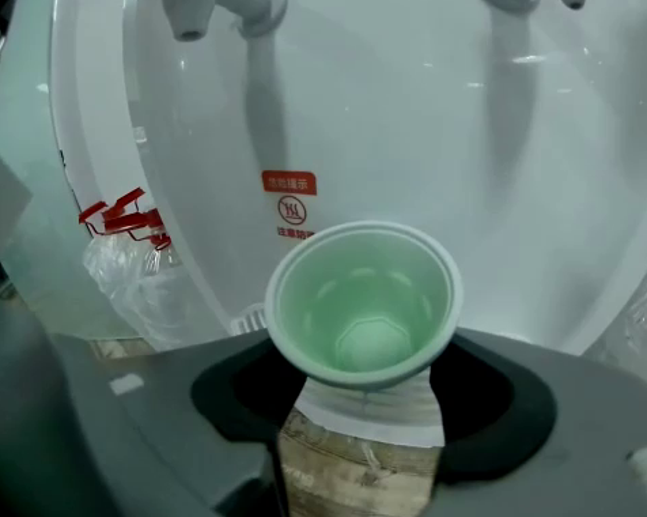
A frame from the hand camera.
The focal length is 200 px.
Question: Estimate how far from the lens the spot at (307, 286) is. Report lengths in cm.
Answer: 9 cm.

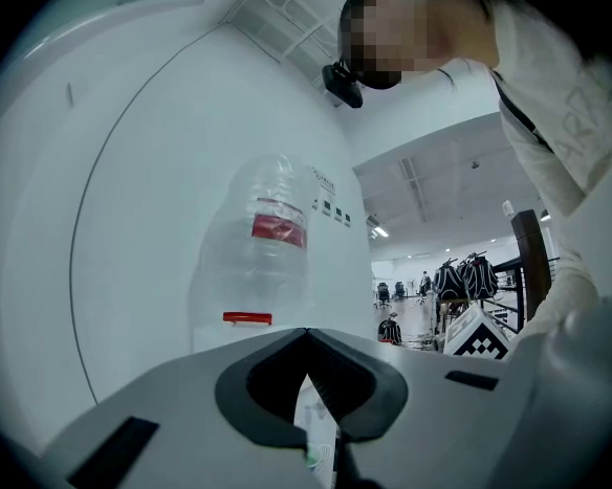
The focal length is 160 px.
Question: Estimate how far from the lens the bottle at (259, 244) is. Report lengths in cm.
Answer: 37 cm.

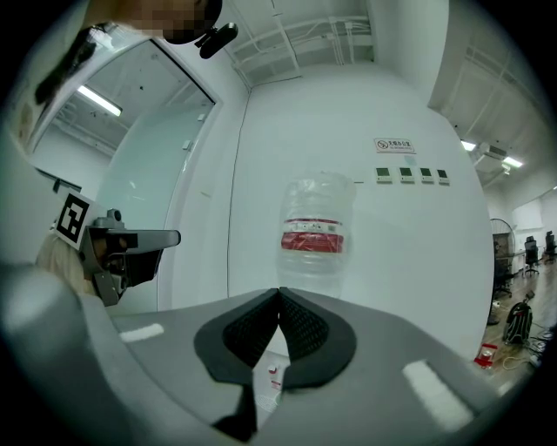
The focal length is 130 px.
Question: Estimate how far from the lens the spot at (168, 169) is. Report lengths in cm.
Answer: 75 cm.

